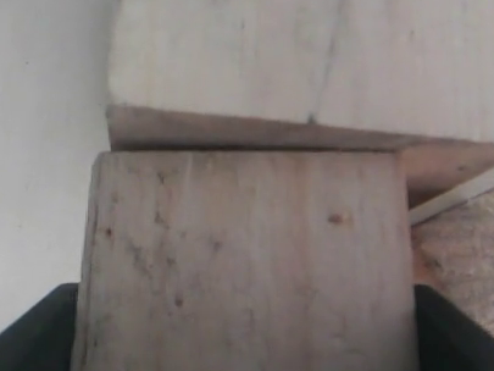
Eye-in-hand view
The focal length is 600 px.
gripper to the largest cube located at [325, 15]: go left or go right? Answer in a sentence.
Relative to the gripper, the largest cube located at [325, 15] is on the right.

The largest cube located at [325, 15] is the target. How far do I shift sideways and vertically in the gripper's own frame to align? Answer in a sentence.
The in-plane displacement from the gripper axis to the largest cube located at [325, 15] amounts to 1.4 centimetres right and 6.0 centimetres up.

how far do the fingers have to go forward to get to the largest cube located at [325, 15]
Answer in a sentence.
The largest cube located at [325, 15] lies ahead of the gripper tips, along the gripper axis, by 1.1 centimetres.

